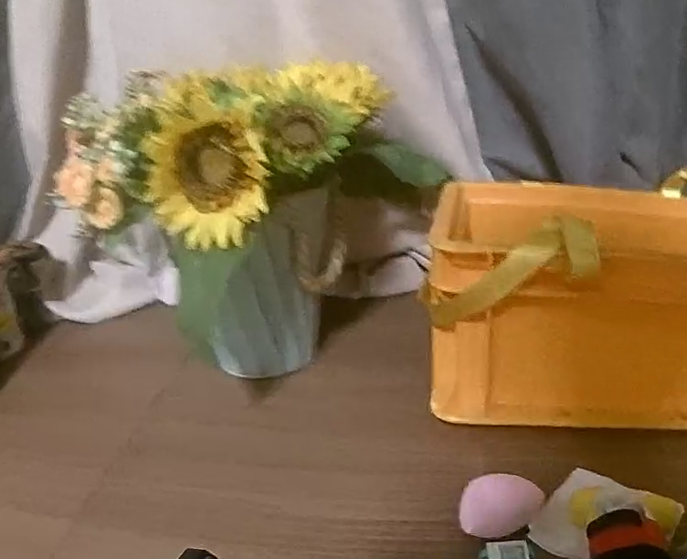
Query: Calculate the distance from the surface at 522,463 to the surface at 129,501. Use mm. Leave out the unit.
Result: 282
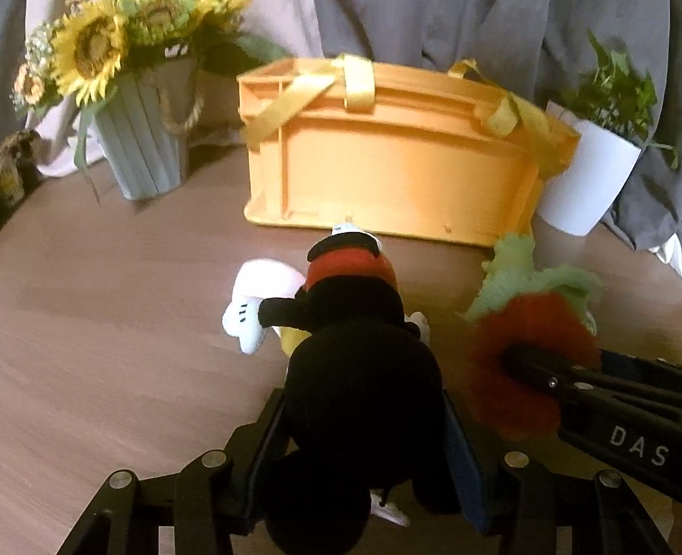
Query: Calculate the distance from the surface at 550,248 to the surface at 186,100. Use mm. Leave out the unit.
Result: 449
